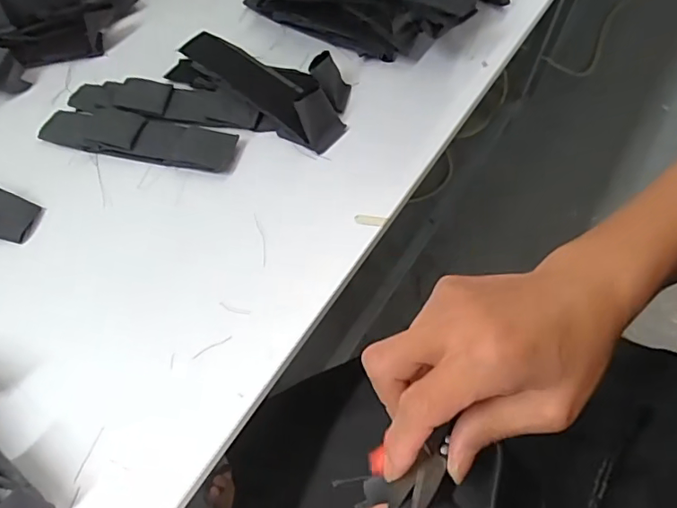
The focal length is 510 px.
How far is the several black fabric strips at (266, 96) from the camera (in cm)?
52.8
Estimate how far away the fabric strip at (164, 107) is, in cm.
52.6
